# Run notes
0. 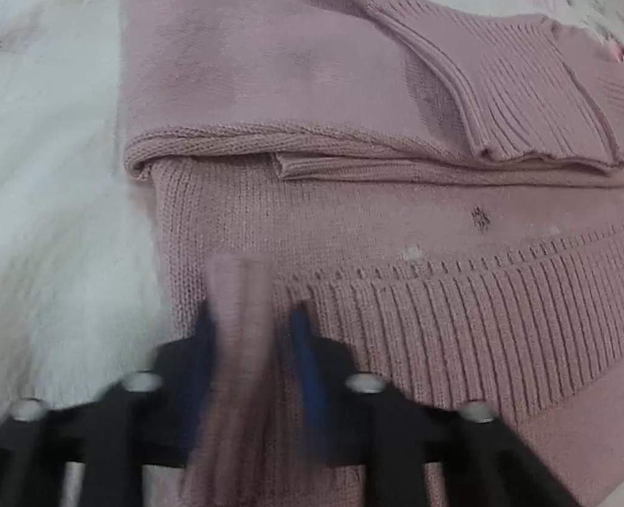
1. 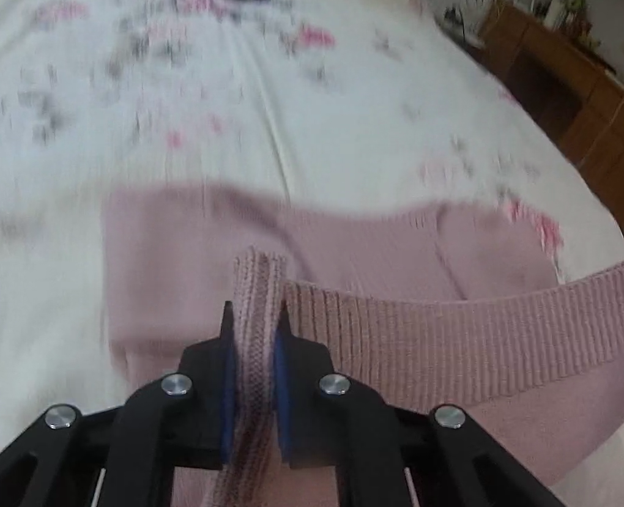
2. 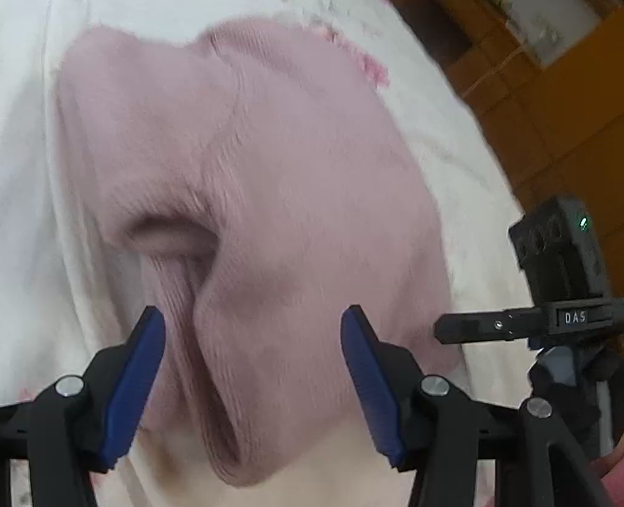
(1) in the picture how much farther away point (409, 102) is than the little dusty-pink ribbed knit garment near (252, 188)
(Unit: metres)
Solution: 0.328 metres
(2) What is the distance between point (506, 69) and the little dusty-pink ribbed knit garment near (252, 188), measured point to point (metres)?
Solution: 1.775 metres
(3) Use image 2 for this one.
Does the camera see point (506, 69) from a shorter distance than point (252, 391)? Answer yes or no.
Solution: no
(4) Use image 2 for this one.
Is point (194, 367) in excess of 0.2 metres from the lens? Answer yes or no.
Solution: no
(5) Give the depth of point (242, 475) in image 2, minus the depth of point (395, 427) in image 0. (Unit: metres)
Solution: 0.056 metres
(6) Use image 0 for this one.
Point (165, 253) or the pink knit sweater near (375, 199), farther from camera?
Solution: the pink knit sweater near (375, 199)
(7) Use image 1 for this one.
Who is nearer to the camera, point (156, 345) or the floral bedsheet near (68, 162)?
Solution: point (156, 345)
